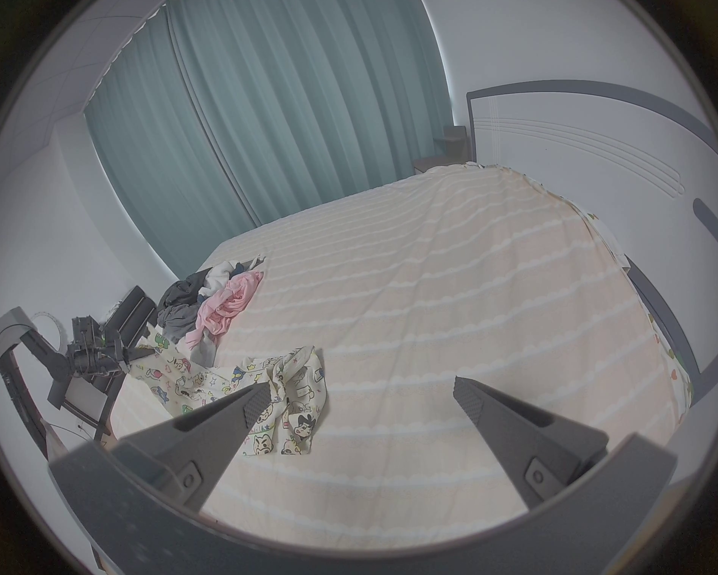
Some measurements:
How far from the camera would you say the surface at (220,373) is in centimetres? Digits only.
40.9

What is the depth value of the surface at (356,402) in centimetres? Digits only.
30.6

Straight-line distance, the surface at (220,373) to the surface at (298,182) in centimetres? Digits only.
141.2

